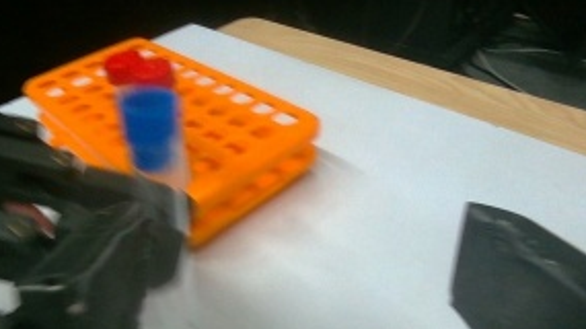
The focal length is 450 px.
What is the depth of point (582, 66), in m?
1.577
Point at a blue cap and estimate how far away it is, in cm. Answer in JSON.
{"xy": [149, 103], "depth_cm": 11.5}
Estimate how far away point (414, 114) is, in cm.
37.3
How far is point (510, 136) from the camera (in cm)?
33.8
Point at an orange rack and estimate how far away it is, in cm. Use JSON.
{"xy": [249, 130], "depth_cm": 29.6}
